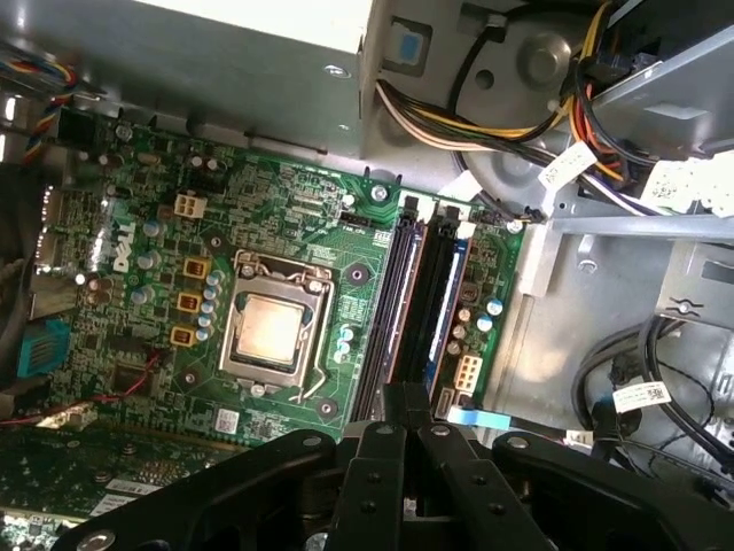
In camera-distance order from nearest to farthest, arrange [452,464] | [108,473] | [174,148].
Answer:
[452,464] < [108,473] < [174,148]

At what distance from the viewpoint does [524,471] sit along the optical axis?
107 mm

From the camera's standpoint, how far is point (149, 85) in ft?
0.559

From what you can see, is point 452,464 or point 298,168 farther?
point 298,168

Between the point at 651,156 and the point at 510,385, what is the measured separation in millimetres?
146

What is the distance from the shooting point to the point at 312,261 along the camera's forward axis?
0.238 metres

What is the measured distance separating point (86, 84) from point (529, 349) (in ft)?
0.853

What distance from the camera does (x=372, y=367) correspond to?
239 mm

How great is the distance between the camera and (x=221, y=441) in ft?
0.817

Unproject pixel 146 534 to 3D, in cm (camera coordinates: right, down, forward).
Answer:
(-3.8, 4.3, 7.7)

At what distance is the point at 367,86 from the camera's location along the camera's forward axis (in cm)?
13.5

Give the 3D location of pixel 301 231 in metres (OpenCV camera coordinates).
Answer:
(-0.035, -0.025, 0.235)

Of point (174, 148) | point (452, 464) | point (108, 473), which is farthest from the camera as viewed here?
point (174, 148)

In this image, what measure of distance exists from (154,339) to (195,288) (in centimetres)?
3.6

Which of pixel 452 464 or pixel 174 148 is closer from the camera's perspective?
pixel 452 464

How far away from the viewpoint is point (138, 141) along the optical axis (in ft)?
0.749

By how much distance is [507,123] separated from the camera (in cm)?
23.8

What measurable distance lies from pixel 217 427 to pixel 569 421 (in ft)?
0.669

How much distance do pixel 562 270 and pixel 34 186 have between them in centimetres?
25.6

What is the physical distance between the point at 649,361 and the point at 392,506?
207mm

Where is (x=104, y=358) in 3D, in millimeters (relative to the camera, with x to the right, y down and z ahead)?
(-142, 42, 243)

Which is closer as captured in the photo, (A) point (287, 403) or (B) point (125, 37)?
(B) point (125, 37)

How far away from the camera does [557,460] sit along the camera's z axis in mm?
104
